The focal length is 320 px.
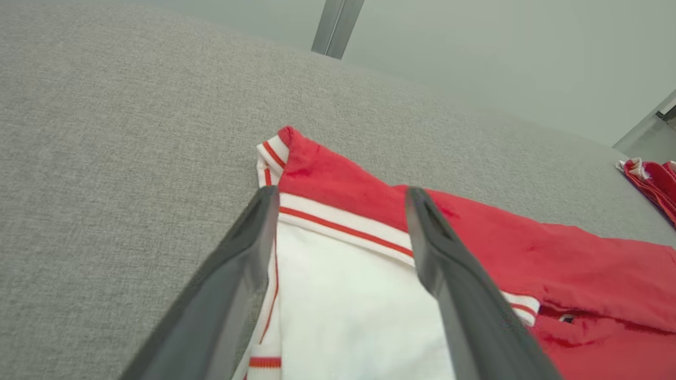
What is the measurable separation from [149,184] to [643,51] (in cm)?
112.1

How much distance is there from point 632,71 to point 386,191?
101.4cm

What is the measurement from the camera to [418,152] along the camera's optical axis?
29.8cm

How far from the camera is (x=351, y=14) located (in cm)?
65.0

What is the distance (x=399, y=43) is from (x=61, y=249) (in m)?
0.719

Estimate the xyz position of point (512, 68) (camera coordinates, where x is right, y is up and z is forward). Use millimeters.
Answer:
(434, 302, 780)

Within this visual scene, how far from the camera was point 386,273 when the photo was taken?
0.595 ft

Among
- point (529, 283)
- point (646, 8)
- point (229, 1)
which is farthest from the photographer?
point (646, 8)

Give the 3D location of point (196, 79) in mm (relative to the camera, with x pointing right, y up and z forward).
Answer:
(-119, 93, 262)

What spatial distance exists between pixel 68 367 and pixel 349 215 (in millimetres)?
144

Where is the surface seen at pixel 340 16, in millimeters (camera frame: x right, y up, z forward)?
(6, 364, 652)

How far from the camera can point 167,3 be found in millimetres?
597

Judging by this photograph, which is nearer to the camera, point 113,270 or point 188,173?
point 113,270

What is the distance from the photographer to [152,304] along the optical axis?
0.146 metres

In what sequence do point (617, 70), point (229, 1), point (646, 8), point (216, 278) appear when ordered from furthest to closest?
1. point (617, 70)
2. point (646, 8)
3. point (229, 1)
4. point (216, 278)

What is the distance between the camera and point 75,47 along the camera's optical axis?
243 mm

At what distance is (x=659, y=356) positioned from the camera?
227 mm

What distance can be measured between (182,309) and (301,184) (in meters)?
0.130

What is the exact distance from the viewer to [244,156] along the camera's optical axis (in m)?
0.221

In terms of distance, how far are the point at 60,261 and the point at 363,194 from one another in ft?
0.517

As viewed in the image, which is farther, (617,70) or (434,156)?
(617,70)

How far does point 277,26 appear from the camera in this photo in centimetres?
65.4

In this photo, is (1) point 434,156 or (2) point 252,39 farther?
(2) point 252,39
